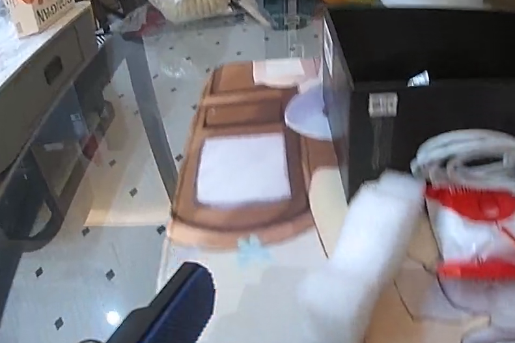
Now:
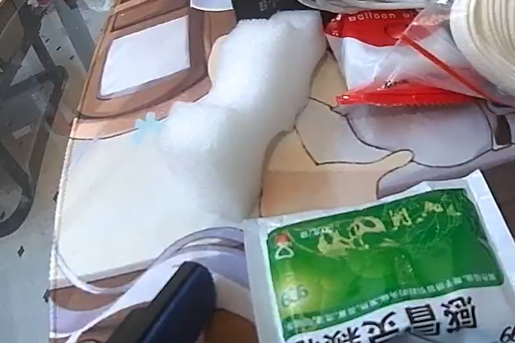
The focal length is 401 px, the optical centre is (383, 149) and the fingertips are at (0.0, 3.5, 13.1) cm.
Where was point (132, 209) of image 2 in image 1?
[239, 329]
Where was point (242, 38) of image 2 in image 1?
[367, 206]
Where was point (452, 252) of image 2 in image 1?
out of view
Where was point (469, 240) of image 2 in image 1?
out of view
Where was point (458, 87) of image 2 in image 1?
out of view
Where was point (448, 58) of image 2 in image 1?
out of view
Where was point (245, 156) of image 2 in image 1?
[365, 314]
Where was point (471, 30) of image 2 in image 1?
out of view
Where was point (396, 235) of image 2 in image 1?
out of view
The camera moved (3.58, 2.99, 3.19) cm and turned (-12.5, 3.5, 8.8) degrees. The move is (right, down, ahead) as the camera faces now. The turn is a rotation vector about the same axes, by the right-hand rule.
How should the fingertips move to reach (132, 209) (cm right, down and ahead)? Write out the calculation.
Same point in image 1: (239, 329)
Lens distortion: too large to triangulate
Depth by eye ≈ 13.2 cm
Right of the camera ≈ -9.7 cm
Down from the camera ≈ 2.3 cm
Offset = (right, down, depth) - fingertips = (-9.7, 2.3, 13.2) - (0.0, 3.5, 13.1) = (-9.7, -1.2, 0.1) cm
Is that point where the fingertips would close? no
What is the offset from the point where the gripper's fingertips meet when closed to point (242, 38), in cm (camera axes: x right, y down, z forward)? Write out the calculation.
Same point in image 1: (367, 206)
Lens distortion: too large to triangulate
Depth by eye ≈ 13.7 cm
Right of the camera ≈ -5.2 cm
Down from the camera ≈ -4.1 cm
Offset = (right, down, depth) - fingertips = (-5.2, -4.1, 13.7) - (0.0, 3.5, 13.1) = (-5.2, -7.6, 0.6) cm
Is that point where the fingertips would close? no
